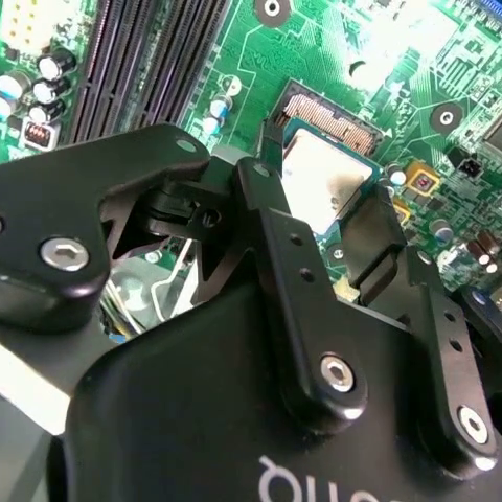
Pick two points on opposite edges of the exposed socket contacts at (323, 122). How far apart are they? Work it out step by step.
Physical size ≈ 4.2 cm
Edge pixels: (278, 98), (375, 150)
Size in the image = √((375 - 278)² + (150 - 98)²) = 110 px
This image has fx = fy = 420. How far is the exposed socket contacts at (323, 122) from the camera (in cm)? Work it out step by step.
Distance from the camera = focal length × physical size / size in the image = 420 × 4.2 / 110 = 16.0 cm
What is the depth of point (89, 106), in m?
0.149
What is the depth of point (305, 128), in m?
0.144
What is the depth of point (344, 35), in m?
0.140
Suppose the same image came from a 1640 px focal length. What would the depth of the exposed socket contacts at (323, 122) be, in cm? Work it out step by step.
Distance from the camera = focal length × physical size / size in the image = 1640 × 4.2 / 110 = 62.6 cm
